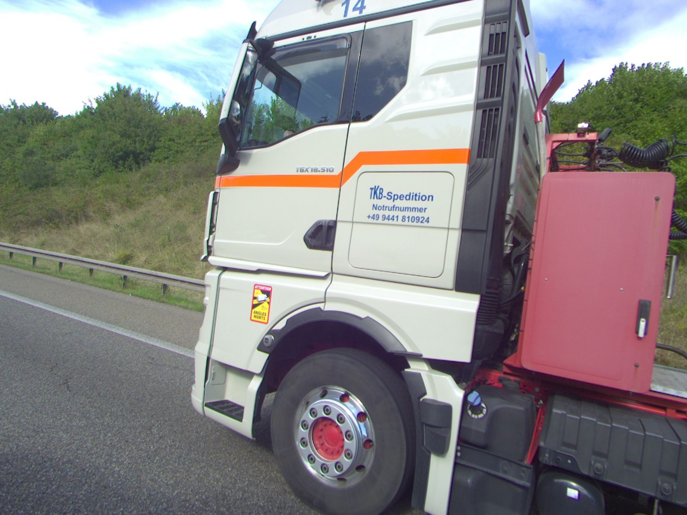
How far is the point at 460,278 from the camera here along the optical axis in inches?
89.5

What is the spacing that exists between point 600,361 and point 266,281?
2016 mm

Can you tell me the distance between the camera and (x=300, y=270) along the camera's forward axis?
278 cm

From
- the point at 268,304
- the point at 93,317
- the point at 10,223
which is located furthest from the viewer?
the point at 10,223

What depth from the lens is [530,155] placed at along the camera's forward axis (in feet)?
7.02

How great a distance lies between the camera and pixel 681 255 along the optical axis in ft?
6.71

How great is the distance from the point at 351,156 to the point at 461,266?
940mm

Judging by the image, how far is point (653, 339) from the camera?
81.6 inches

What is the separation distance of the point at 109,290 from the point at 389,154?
1312cm

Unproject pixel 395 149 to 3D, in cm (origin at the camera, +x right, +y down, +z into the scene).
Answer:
(30, -61, 250)

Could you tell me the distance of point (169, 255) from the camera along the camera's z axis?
59.9 ft

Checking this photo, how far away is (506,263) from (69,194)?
112ft

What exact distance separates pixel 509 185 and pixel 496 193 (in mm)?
75

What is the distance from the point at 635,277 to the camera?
6.96 ft

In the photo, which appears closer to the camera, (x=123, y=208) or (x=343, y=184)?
(x=343, y=184)

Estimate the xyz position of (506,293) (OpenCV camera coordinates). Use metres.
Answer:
(0.83, 0.18, 2.16)

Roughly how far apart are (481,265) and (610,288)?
66 centimetres

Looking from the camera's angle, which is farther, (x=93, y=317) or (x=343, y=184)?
(x=93, y=317)

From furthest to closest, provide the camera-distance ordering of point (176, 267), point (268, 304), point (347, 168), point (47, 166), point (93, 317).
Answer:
1. point (47, 166)
2. point (176, 267)
3. point (93, 317)
4. point (268, 304)
5. point (347, 168)

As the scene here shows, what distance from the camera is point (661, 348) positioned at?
206cm

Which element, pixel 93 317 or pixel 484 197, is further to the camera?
pixel 93 317

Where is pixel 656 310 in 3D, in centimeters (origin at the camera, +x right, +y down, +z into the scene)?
(153, 25, 208)

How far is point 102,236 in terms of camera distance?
22.0 meters
